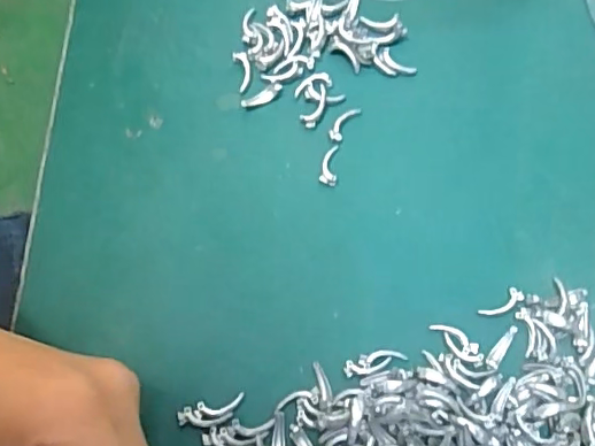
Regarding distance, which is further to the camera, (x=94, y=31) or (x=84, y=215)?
(x=94, y=31)

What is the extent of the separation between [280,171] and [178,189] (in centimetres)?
4.7

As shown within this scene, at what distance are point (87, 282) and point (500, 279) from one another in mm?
180

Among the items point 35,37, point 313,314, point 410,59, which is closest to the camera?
point 313,314

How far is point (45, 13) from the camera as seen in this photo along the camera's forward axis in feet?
3.889

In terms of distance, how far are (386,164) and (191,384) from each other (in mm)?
131

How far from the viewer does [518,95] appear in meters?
0.308

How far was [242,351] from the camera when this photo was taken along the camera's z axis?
0.272 metres

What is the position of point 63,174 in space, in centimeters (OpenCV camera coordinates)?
(-10.6, -2.2, 29.9)

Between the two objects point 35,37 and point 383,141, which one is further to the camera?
point 35,37

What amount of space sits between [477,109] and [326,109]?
7.1cm

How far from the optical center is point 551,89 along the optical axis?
12.21 inches

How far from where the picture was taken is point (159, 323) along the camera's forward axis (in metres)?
0.276

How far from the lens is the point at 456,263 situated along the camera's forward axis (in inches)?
11.16

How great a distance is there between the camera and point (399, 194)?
294mm

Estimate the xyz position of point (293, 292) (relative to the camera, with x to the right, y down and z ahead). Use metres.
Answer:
(-0.001, 0.031, 0.280)

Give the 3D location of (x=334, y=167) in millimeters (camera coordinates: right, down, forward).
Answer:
(18, -25, 298)

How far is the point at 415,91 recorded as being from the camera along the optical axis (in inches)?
12.24

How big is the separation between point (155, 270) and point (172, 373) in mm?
45

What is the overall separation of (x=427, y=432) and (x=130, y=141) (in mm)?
184

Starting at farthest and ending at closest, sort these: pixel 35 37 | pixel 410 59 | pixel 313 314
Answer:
pixel 35 37 > pixel 410 59 > pixel 313 314

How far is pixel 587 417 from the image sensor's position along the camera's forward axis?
254 mm
